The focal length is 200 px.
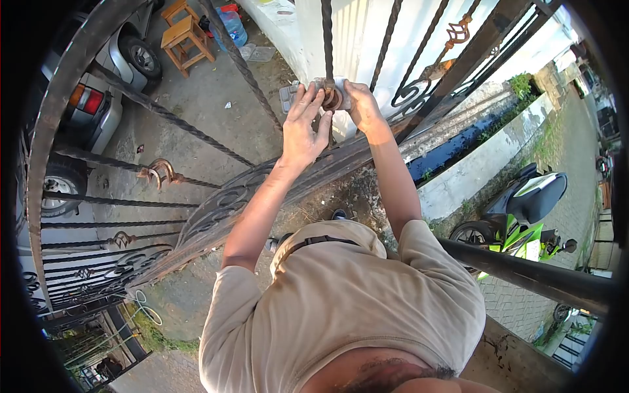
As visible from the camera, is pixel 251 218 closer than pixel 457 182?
Yes

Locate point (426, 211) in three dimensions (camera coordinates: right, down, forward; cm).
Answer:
(92.5, 13.0, 158.3)

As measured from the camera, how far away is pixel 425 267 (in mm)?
269

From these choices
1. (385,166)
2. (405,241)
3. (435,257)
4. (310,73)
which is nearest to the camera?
(435,257)

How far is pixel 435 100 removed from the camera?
18.76 inches

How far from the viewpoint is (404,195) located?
392 millimetres

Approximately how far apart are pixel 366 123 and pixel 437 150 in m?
2.087

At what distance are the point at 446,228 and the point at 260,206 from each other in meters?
1.777

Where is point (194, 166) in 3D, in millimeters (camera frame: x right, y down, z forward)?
(-996, -240, 1344)

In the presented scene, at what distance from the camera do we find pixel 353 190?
143.6cm

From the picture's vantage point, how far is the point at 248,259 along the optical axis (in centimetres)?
35.2

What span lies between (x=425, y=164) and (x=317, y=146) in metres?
2.105

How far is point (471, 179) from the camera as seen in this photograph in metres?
1.574

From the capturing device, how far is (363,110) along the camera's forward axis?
0.352m

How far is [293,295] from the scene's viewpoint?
0.278 metres

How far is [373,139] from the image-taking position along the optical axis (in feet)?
1.298

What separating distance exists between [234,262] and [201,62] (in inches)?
78.81

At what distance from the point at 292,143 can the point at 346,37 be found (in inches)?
15.82

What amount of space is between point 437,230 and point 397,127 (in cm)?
118.1

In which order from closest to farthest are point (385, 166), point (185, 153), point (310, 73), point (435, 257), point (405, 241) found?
point (435, 257), point (405, 241), point (385, 166), point (310, 73), point (185, 153)

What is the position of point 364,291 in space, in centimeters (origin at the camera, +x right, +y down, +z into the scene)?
(6.2, 13.4, 25.7)

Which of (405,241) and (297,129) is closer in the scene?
(297,129)

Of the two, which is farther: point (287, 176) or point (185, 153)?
point (185, 153)
